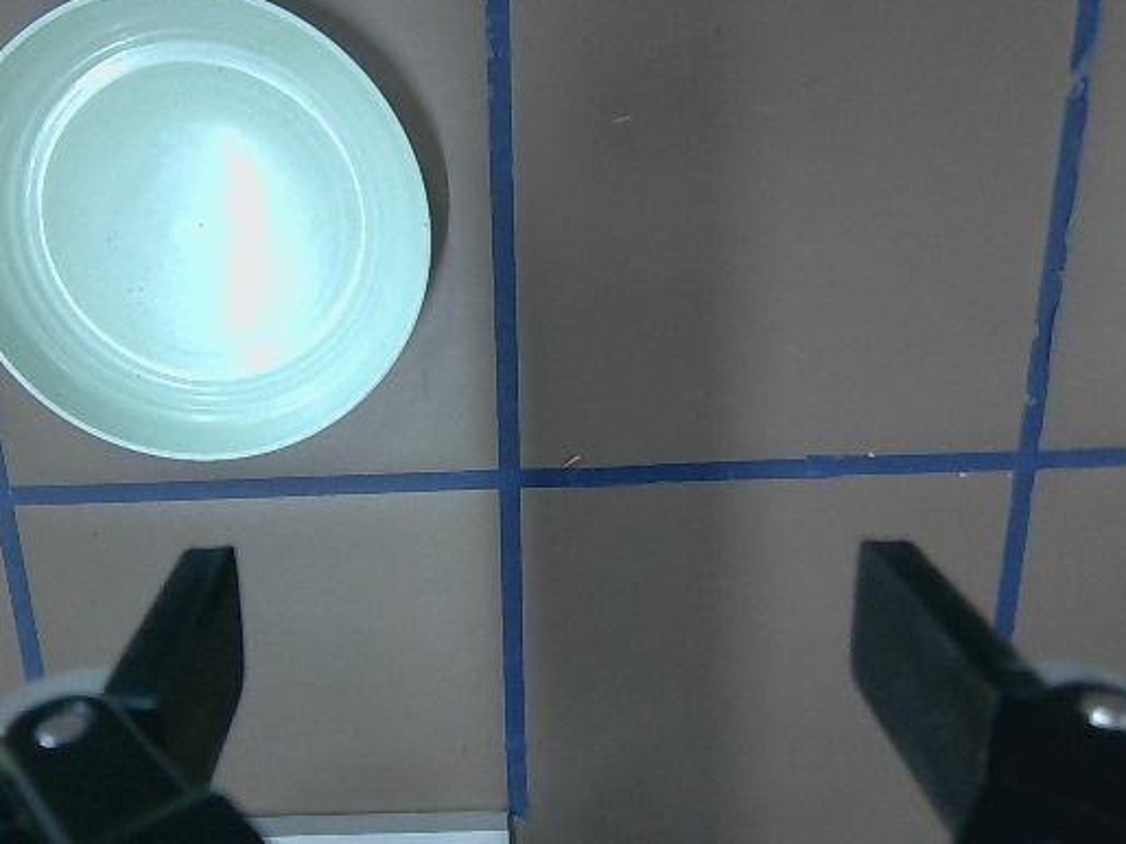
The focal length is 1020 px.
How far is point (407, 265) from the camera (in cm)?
42.8
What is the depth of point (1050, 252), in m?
0.443
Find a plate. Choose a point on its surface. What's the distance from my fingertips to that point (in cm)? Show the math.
Where the fingertips would meet: at (546, 564), depth ≈ 15.9 cm
Plate: at (189, 215), depth ≈ 43.4 cm
Ahead = object depth - fingertip depth = 43.4 - 15.9 = 27.5 cm
Right of the fingertips ≈ -13.2 cm
Down from the fingertips ≈ -8.1 cm
Total distance = √(ahead² + right² + down²) = √(27.5² + (-13.2)² + (-8.1)²) = 31.6 cm
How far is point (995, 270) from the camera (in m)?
0.445
